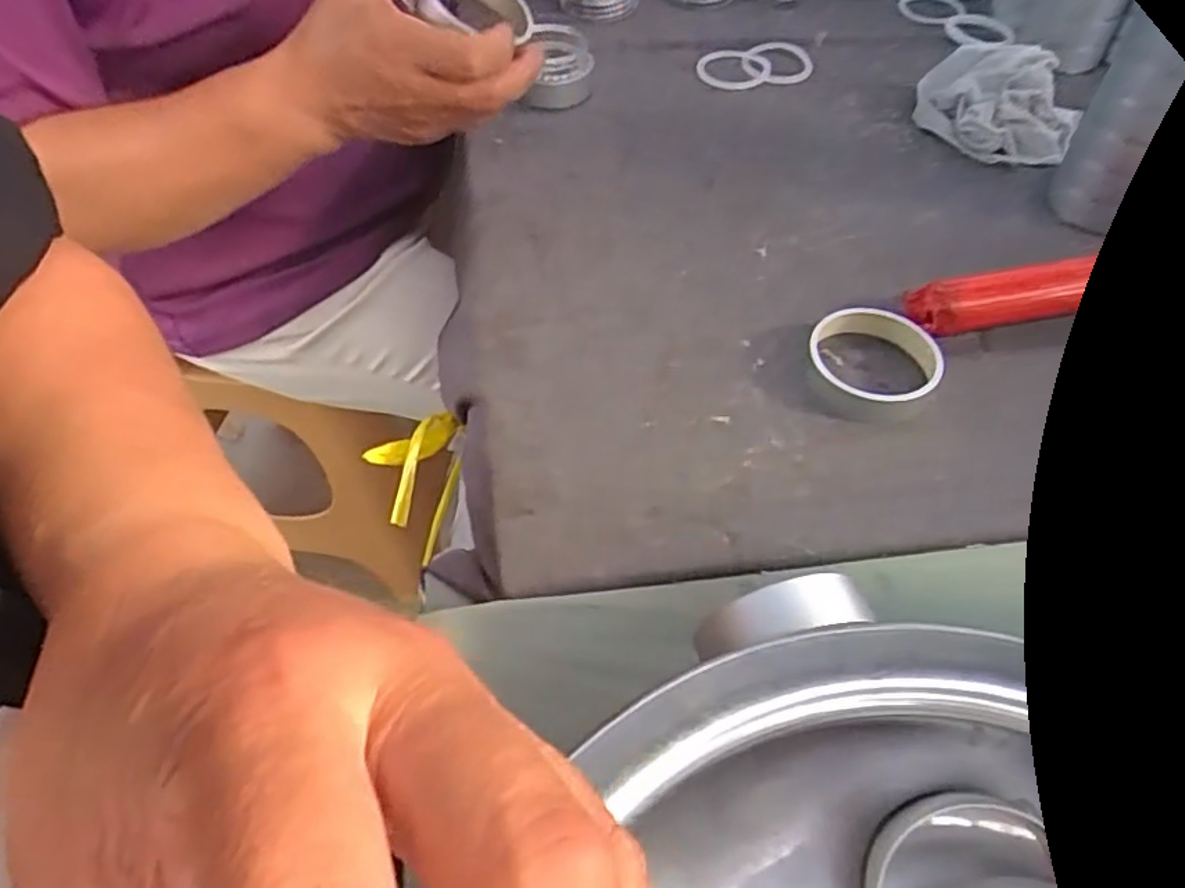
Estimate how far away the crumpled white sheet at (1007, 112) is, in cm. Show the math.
Opposite edges: (911, 113), (1082, 113)
Real span ≈ 11.1 cm
Span in pixels = 1082 − 911 = 171 px
Focal length ≈ 780 px
Distance = focal length × real span ÷ span in pixels = 780 × 11.1 ÷ 171 = 50.6 cm
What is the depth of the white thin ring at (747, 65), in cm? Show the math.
Opposite edges: (694, 71), (771, 71)
Real span ≈ 5.9 cm
Span in pixels = 771 − 694 = 77 px
Distance = focal length × real span ÷ span in pixels = 780 × 5.9 ÷ 77 = 59.8 cm
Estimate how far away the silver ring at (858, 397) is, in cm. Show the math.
Opposite edges: (808, 364), (945, 364)
Real span ≈ 6.9 cm
Span in pixels = 945 − 808 = 137 px
Distance = focal length × real span ÷ span in pixels = 780 × 6.9 ÷ 137 = 39.3 cm
